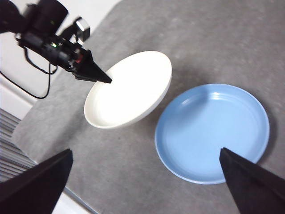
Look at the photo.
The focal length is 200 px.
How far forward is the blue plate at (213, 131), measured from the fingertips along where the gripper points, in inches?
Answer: Looks like 9.0 in.
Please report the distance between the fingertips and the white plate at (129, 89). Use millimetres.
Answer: About 317 mm from the white plate at (129, 89).
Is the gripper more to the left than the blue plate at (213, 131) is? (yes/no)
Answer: yes
